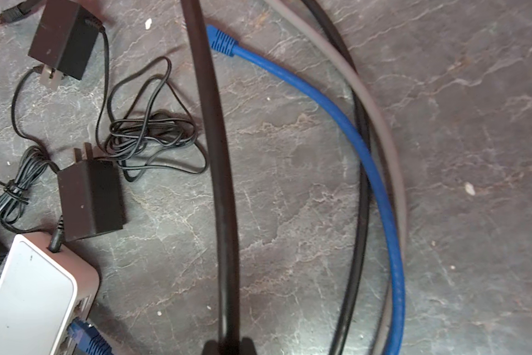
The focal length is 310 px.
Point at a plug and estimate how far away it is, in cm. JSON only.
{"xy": [64, 39], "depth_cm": 23.0}
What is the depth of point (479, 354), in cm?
16.0
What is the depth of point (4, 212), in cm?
25.8
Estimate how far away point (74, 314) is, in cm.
22.2
